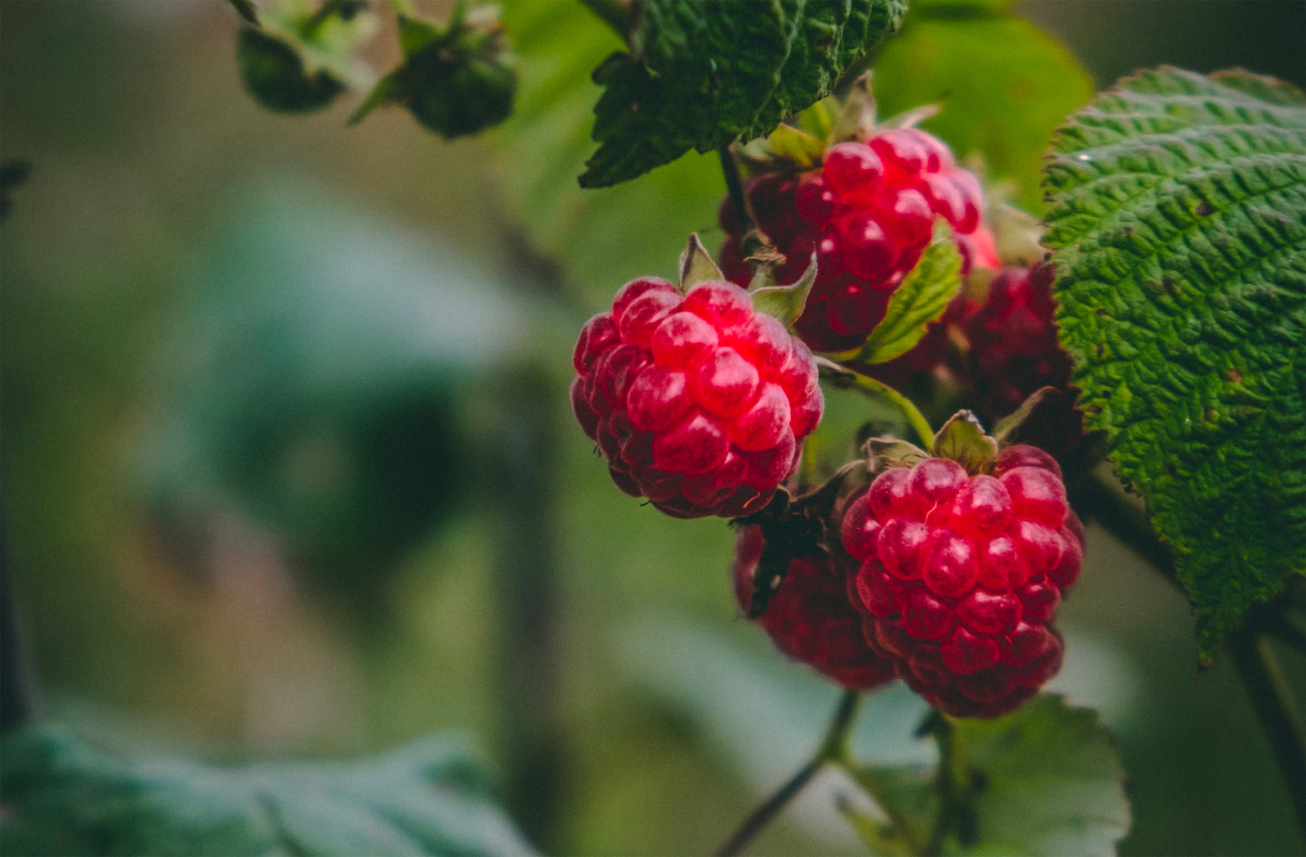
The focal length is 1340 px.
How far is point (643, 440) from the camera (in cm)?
9.2
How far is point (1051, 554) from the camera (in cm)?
9.6
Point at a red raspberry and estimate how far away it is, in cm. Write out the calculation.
Pixel: (966, 576)
Edge pixels: (955, 461), (970, 715)
Apparent span = sqrt((970 - 955)^2 + (715 - 461)^2) = 254 px
True span ≈ 1.8 cm
Distance from the camera = focal length * true span / apparent span = 1340 * 1.8 / 254 = 9.5 cm
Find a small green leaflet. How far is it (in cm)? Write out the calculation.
Pixel: (914, 304)
Edge pixels: (868, 362), (957, 248)
Apparent span = sqrt((957 - 868)^2 + (362 - 248)^2) = 145 px
True span ≈ 1.1 cm
Distance from the camera = focal length * true span / apparent span = 1340 * 1.1 / 145 = 10.2 cm
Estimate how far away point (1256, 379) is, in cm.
9.6
